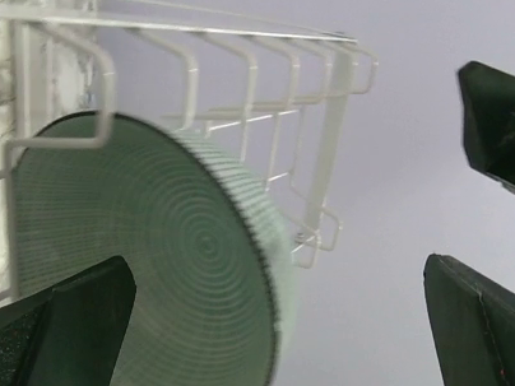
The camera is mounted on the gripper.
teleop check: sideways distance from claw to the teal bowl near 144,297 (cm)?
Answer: 4.5 cm left.
